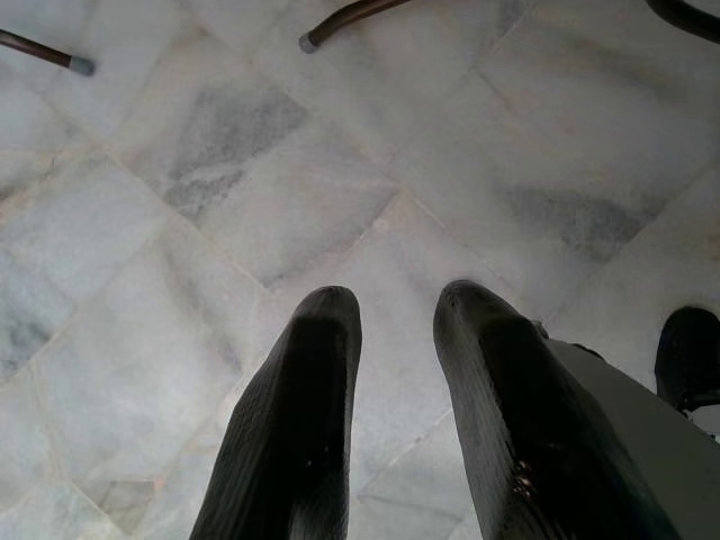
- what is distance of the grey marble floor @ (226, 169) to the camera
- That's 713mm.
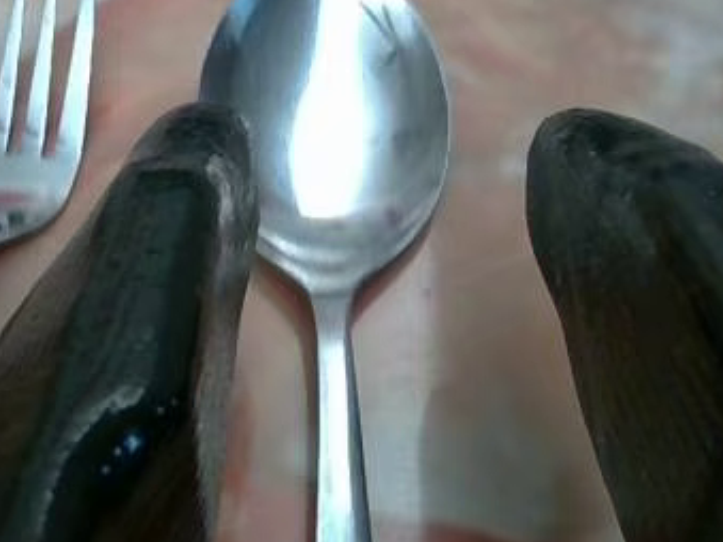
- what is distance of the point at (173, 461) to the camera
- That's 60mm.
